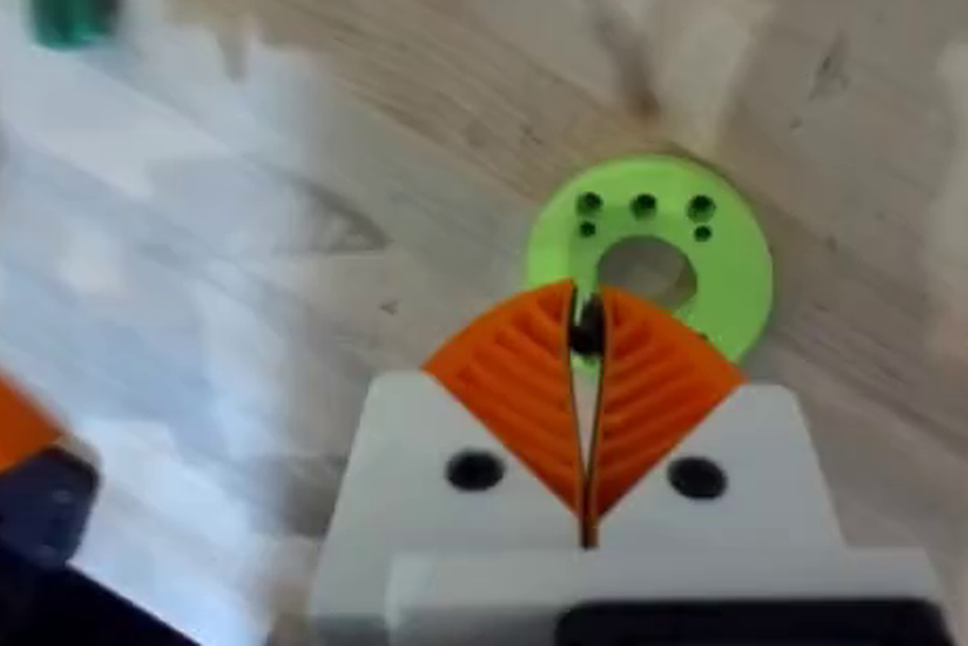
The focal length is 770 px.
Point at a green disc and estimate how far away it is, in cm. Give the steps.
Position in the image: (649, 194)
Endpoints: (550, 201), (773, 283)
Apparent span = √((773 − 550)² + (283 − 201)²) = 238 px
Real span ≈ 8.4 cm
Distance = focal length × real span / apparent span = 770 × 8.4 / 238 = 27.2 cm
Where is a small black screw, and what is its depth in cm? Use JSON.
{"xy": [695, 476], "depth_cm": 11.3}
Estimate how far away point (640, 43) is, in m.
0.27
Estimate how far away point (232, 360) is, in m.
0.35
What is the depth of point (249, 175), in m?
0.31
